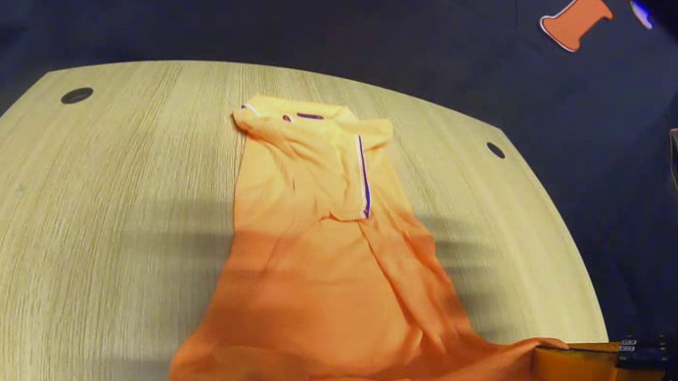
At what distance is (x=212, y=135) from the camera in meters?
0.398

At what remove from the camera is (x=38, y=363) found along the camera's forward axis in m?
0.129

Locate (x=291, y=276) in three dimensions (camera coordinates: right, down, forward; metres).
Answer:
(-0.044, 0.091, 0.277)

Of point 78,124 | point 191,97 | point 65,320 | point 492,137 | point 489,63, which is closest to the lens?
point 65,320

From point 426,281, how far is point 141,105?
0.494 m

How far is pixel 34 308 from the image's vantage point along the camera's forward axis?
16.1cm

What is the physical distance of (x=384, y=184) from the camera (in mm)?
421

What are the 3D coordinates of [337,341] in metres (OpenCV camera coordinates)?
(0.001, 0.149, 0.244)

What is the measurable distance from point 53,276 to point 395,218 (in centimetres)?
38.6

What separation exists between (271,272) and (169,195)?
0.149m

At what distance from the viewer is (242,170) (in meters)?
0.359

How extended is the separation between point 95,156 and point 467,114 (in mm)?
820

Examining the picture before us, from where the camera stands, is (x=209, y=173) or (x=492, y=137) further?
(x=492, y=137)

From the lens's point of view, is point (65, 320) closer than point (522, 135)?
Yes

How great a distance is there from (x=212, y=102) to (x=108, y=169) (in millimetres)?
216

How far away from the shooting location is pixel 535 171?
2.974 feet

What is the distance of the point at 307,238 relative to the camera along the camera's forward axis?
1.033 ft

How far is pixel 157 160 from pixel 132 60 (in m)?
0.368

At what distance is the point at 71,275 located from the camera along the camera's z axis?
0.200 meters

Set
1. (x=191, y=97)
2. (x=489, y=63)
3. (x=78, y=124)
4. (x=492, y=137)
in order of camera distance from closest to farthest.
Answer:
(x=78, y=124) → (x=191, y=97) → (x=489, y=63) → (x=492, y=137)

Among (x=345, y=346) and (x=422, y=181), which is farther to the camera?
(x=422, y=181)

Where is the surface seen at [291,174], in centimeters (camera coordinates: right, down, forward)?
(-5.6, -2.3, 37.1)

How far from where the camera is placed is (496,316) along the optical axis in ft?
1.086
